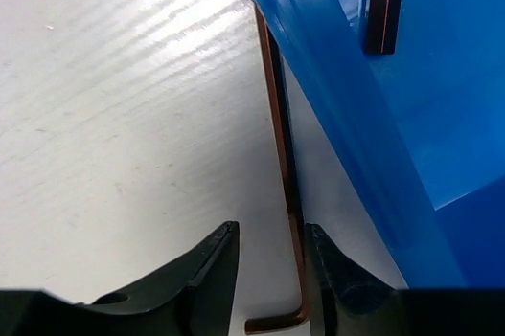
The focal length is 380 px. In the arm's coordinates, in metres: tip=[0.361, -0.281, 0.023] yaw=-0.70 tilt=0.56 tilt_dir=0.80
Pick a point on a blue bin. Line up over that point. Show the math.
Blue bin: pixel (339, 100)
Where the gripper would land: (270, 222)
Error right in the image: about 0.017 m
Error up in the image: about 0.055 m
Image right, in the arm's axes = (cos(yaw), sin(yaw)) = (cos(-0.70), sin(-0.70)) = (0.765, -0.644)
Image up, in the arm's axes = (-sin(yaw), cos(yaw)) = (0.644, 0.765)
Move = error right * image right + error up * image up = 0.017 * (0.765, -0.644) + 0.055 * (0.644, 0.765) = (0.048, 0.031) m
Target = tip + move = (0.361, -0.281) + (0.048, 0.031) = (0.409, -0.250) m
Distance to move = sqrt(0.048^2 + 0.031^2) = 0.057 m
Lined up already (within 0.02 m)? 0.057 >= 0.02, so no
